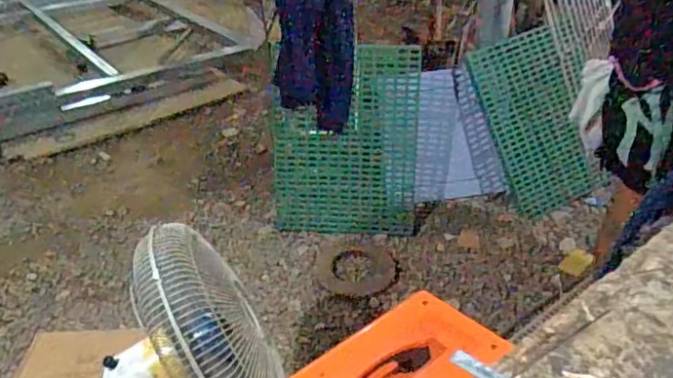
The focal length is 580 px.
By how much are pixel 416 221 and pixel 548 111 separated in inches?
21.87

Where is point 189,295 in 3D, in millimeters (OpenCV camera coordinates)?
(-219, 159, 863)

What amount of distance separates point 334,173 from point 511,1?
78.4 centimetres

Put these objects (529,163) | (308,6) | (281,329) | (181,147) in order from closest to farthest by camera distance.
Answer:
(281,329) → (308,6) → (529,163) → (181,147)

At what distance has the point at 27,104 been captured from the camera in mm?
2486

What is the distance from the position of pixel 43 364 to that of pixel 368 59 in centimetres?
122.2

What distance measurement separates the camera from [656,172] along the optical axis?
42.80 inches

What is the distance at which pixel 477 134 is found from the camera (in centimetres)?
192.4

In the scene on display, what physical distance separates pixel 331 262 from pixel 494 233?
1.721 feet

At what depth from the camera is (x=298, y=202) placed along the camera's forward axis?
6.184 feet

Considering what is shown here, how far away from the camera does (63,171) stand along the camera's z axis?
224.7cm

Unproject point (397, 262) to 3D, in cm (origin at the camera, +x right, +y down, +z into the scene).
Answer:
(18.6, 22.5, 177.2)

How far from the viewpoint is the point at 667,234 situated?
0.590 meters

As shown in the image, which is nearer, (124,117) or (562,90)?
(562,90)

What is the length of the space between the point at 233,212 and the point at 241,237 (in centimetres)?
15.3

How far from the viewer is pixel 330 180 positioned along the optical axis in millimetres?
1863

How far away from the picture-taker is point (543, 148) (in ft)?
6.210

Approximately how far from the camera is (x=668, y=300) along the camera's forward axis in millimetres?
512

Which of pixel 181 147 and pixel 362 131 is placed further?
pixel 181 147

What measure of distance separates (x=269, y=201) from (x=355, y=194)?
0.341 meters

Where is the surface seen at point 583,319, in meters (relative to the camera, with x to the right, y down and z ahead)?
(0.210, 0.111, 0.493)

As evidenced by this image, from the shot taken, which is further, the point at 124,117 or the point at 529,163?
the point at 124,117

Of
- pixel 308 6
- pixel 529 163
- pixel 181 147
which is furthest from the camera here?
pixel 181 147
